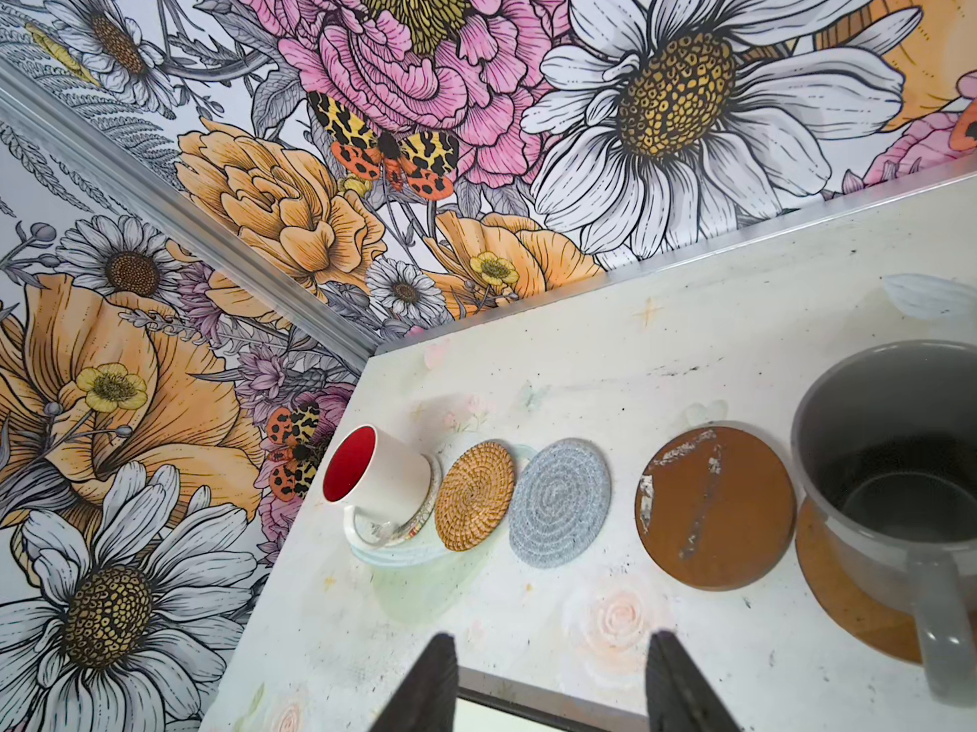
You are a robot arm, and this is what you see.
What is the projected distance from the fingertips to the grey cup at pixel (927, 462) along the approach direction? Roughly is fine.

14 centimetres.

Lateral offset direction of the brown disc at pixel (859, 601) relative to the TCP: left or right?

Right.

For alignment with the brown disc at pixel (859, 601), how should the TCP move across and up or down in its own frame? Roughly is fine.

Right: 17 centimetres, down: 11 centimetres.

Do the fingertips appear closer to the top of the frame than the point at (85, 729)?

Yes.

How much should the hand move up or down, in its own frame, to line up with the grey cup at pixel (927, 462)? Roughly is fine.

Down: 5 centimetres.

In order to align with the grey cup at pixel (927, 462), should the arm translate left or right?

Right.

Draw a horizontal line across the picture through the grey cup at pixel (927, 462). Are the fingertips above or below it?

Below.

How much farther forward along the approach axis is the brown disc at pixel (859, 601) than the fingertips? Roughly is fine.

11 centimetres.

